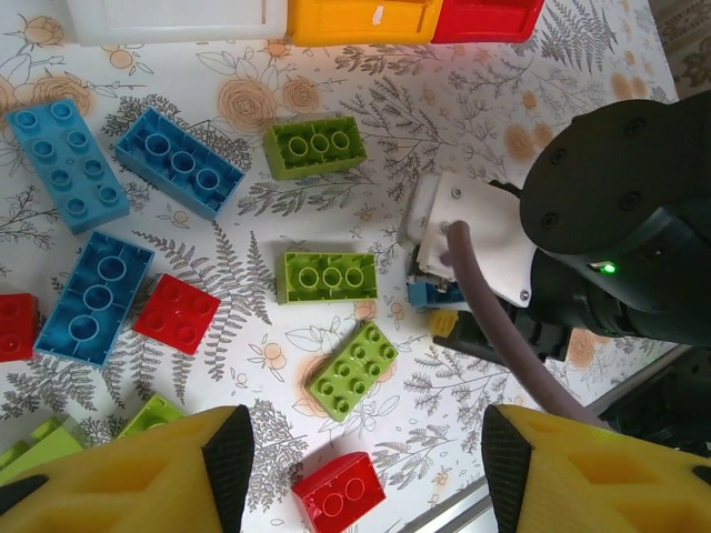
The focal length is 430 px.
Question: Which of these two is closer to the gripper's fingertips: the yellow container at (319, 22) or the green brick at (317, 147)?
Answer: green brick

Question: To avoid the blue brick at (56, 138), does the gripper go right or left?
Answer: right

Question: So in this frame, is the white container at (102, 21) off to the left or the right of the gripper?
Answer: left

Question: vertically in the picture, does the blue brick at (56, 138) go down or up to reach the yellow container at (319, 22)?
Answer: up

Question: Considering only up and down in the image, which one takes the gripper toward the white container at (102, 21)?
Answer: up

